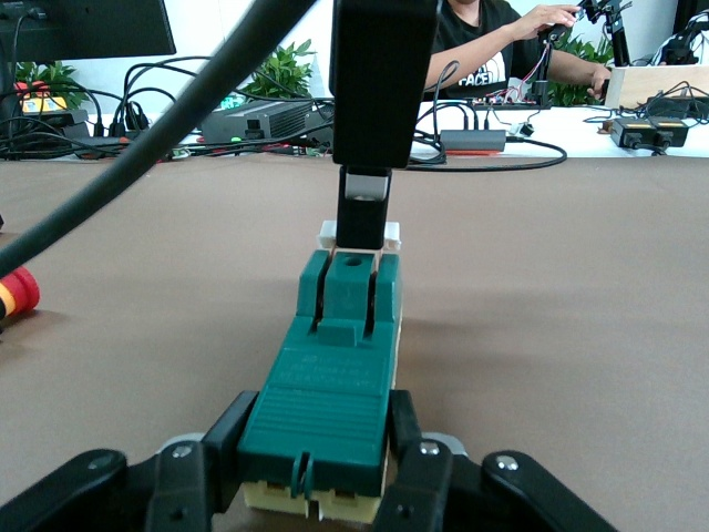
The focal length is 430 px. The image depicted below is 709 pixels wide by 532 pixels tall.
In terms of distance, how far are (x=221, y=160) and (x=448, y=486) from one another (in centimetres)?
60.5

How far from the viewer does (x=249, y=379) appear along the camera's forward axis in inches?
7.77

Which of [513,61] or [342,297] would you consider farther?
[513,61]

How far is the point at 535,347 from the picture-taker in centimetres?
21.1

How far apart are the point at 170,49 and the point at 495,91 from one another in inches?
35.86

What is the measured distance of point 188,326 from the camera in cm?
23.8

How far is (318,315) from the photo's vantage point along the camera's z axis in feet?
0.604

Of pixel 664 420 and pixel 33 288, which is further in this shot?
pixel 33 288

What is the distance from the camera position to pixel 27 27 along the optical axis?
738 millimetres

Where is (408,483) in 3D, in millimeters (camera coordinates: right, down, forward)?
(11, 48, 97)

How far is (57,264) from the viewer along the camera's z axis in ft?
1.049

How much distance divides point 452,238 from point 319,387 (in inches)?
8.62

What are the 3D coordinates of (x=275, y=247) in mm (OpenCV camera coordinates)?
(-64, -18, 335)

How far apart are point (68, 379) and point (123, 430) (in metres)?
0.052

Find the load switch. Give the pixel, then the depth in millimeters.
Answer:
(330,388), 146 millimeters

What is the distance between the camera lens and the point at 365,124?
0.521 feet

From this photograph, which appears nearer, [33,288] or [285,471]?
[285,471]

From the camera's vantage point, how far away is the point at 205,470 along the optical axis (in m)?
0.108
